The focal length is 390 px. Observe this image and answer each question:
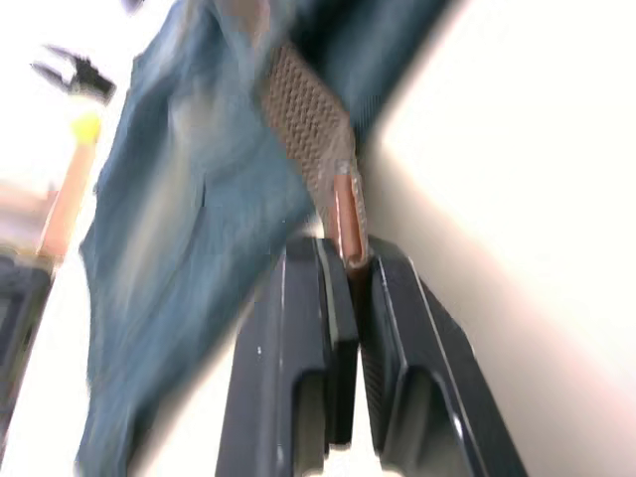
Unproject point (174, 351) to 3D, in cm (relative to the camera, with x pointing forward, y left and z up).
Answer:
(18.7, 6.8, -5.5)

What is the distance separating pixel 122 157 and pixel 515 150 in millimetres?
357

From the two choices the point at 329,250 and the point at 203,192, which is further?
the point at 203,192

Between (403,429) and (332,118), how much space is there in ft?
0.314

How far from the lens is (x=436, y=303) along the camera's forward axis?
0.221 ft

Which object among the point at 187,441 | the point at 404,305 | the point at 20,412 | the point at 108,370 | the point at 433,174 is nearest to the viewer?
the point at 404,305

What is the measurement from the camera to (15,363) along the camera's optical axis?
1.570 feet

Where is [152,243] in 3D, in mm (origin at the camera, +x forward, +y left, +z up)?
(276, 115, -5)

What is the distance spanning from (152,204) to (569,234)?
0.288 m

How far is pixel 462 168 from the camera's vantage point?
10.7cm

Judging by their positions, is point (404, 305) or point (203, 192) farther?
point (203, 192)

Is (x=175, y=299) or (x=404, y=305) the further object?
(x=175, y=299)

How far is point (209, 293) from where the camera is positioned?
18.0 centimetres

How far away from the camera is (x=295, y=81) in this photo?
5.63 inches

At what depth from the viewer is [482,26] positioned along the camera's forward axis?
11.8 centimetres

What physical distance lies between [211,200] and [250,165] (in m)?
0.034

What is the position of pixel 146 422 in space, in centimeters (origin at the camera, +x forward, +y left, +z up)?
(19.7, 8.6, -9.5)

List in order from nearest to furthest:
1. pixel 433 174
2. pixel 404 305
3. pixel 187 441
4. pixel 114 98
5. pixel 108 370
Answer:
pixel 404 305, pixel 433 174, pixel 187 441, pixel 108 370, pixel 114 98

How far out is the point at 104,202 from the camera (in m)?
0.374

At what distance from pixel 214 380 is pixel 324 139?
0.117 metres

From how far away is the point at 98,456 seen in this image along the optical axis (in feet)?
0.638

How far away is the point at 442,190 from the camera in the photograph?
4.31 inches

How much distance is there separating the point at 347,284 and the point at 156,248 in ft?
0.750
